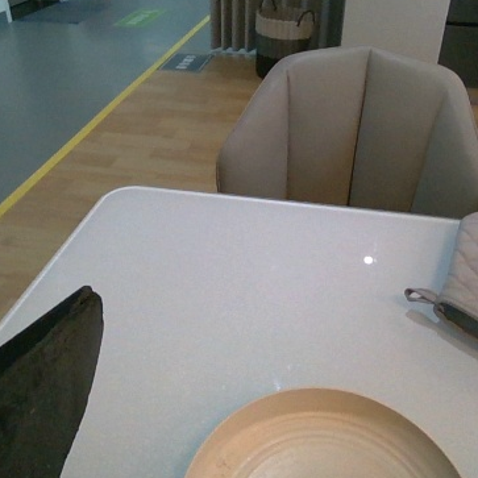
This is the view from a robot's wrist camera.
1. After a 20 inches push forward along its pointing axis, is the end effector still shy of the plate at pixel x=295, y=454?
no
